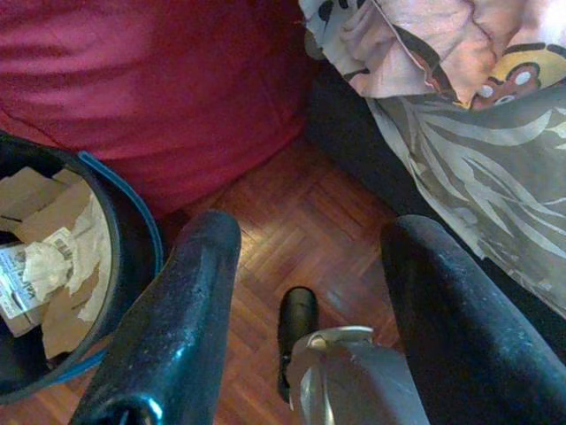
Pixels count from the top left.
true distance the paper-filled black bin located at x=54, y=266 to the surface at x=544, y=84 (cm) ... 57.6
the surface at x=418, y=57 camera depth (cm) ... 24.7
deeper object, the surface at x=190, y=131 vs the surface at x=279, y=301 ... surface at x=279, y=301
